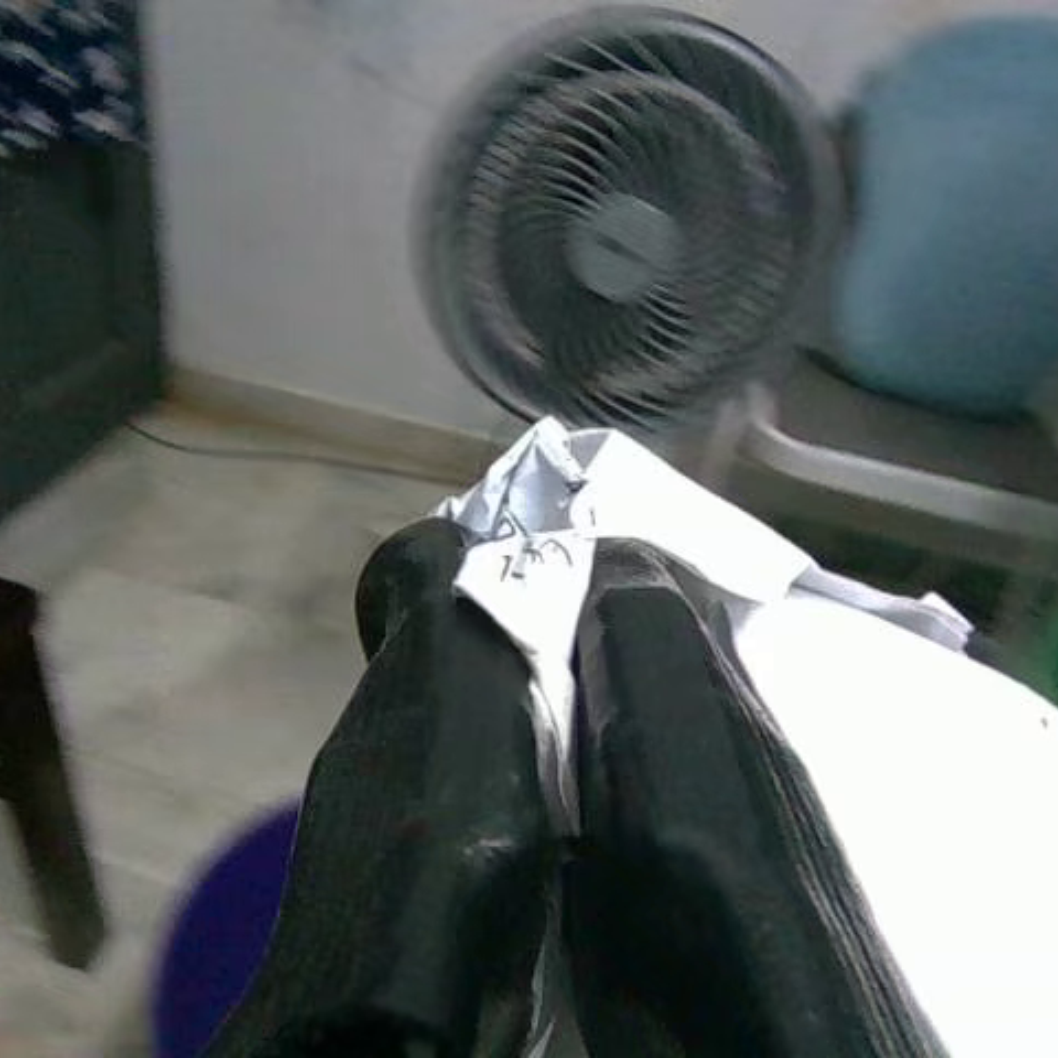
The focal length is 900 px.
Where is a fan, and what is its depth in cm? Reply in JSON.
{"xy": [629, 208], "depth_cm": 54.3}
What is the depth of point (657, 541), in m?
0.096
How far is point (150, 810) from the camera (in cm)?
94.9
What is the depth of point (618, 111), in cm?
53.0
